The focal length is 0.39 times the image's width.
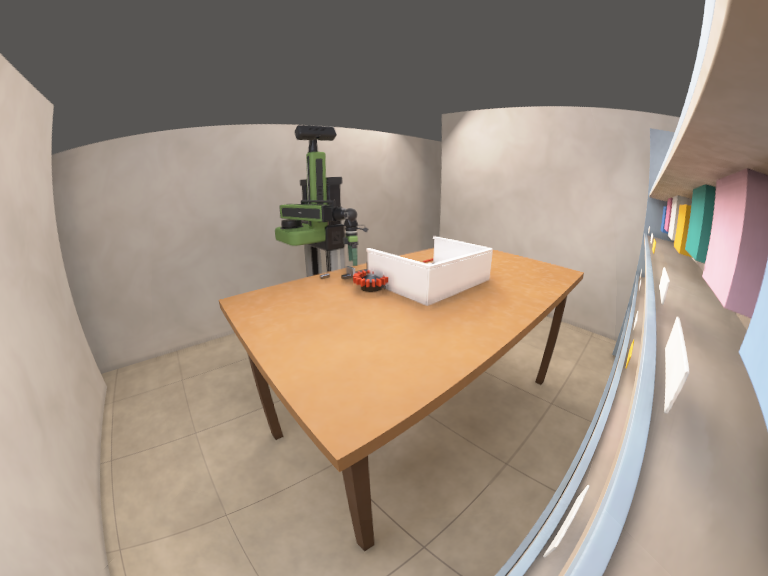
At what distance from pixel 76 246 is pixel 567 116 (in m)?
4.22

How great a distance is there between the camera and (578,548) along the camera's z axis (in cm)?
10.5

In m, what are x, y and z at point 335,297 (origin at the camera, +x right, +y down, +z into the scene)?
(-0.192, 0.038, 1.159)

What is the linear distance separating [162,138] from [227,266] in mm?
1207

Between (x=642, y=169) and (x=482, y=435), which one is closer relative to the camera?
(x=482, y=435)

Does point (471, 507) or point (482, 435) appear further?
point (482, 435)

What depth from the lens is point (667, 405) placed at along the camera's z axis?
0.15m

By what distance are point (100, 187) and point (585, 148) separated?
3959mm

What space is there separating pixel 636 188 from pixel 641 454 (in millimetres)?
2701

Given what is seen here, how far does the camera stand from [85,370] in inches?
46.85

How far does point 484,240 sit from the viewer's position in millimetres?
3133

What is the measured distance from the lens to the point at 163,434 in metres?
1.25

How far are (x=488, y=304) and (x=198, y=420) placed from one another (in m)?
1.72

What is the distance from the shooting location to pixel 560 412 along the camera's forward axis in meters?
1.49

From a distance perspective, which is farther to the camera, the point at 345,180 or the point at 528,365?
the point at 345,180

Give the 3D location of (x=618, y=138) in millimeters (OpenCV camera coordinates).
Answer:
(2011, -1282, 1745)

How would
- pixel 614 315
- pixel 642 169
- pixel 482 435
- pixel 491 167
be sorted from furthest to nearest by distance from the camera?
1. pixel 491 167
2. pixel 614 315
3. pixel 642 169
4. pixel 482 435

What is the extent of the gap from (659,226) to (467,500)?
7.215 feet

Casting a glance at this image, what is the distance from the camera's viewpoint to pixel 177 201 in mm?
1827

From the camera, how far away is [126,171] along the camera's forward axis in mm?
1473

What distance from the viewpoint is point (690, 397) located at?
0.19 m

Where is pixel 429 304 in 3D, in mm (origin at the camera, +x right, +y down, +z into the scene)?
(168, 61, 1084)

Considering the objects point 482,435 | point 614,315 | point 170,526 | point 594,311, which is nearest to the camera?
point 170,526
